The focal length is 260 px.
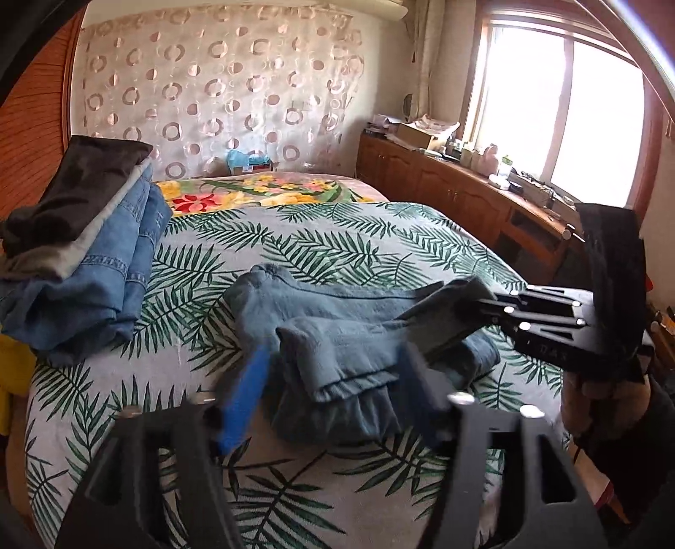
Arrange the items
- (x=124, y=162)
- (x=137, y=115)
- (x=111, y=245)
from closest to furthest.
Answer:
(x=111, y=245)
(x=124, y=162)
(x=137, y=115)

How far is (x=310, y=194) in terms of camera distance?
113.0cm

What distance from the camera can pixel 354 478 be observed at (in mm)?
131

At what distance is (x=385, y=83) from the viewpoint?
5.444 feet

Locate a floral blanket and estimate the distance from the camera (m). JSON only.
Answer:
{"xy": [262, 194], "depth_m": 1.057}

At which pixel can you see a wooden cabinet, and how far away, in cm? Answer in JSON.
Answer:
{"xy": [464, 199], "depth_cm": 126.3}

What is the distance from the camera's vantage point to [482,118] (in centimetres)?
130.4

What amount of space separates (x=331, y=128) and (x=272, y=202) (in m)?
1.199

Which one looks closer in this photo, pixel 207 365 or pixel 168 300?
pixel 207 365

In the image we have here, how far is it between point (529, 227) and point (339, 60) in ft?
5.701

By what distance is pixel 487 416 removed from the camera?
0.210 ft

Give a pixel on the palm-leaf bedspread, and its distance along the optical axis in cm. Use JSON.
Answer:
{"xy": [338, 245], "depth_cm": 33.9}

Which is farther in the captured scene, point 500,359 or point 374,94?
point 374,94

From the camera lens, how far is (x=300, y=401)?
14.0 cm

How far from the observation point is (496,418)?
0.064 m

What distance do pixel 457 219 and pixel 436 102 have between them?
1052 millimetres

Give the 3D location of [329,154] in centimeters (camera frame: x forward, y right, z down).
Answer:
(192.3, -1.4, -104.1)

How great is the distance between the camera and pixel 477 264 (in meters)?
0.361

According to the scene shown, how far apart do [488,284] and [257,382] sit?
1.123 ft

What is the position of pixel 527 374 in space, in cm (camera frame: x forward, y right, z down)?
(20.6, 20.6, 9.5)
